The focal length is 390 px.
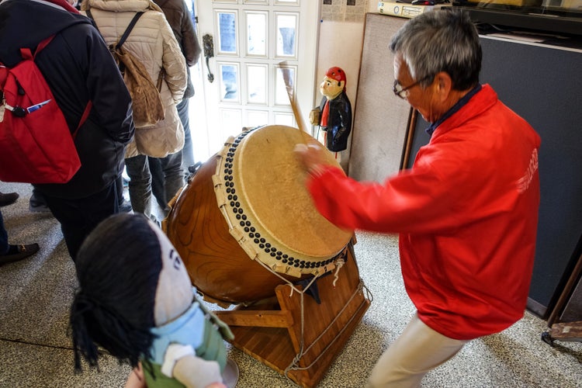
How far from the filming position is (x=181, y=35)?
2113 mm

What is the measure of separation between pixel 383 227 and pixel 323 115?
1.74 metres

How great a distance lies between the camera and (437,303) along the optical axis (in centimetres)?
104

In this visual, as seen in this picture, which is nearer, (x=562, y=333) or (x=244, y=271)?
(x=244, y=271)

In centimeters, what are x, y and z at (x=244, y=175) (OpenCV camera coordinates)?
(-14, -6, 117)

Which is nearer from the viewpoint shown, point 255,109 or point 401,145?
point 401,145

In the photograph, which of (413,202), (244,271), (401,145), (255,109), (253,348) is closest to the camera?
(413,202)

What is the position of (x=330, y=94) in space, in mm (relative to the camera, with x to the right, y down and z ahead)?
(241, -613, 2385)

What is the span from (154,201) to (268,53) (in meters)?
1.30

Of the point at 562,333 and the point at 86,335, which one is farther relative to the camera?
the point at 562,333

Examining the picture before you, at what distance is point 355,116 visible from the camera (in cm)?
269

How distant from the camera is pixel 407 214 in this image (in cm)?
82

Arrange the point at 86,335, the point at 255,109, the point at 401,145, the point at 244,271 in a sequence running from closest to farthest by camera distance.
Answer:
the point at 86,335, the point at 244,271, the point at 401,145, the point at 255,109

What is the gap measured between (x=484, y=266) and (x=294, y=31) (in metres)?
2.18

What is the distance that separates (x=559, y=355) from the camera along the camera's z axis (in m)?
1.64

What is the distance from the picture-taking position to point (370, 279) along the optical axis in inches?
80.4

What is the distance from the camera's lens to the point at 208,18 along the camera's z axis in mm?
2695

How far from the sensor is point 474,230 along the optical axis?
907mm

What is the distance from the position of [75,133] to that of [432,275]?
4.23 feet

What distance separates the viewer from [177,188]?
2377 mm

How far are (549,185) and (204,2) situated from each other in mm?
2340

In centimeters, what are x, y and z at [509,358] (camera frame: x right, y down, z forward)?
(92, 69, 162)

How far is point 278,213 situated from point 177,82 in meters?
1.07
